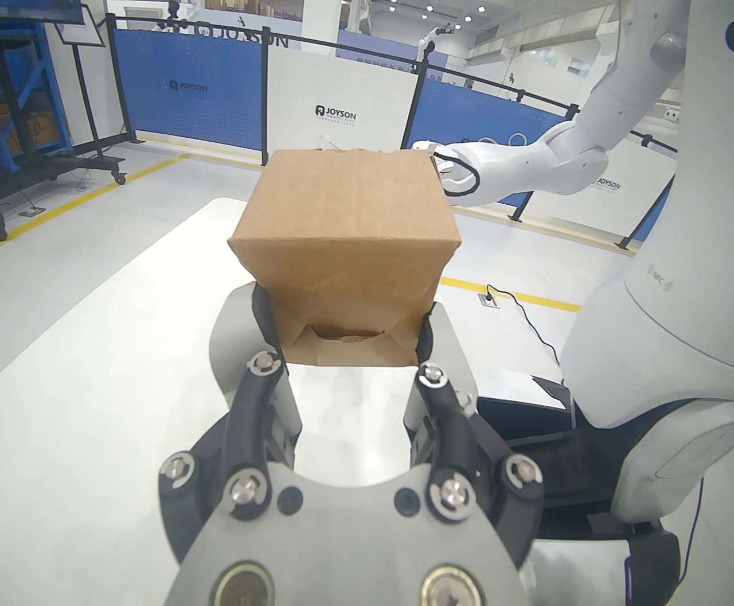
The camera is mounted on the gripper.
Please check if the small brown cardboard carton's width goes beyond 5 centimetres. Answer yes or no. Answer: Yes.
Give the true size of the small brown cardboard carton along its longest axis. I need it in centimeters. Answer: 10.5 centimetres.
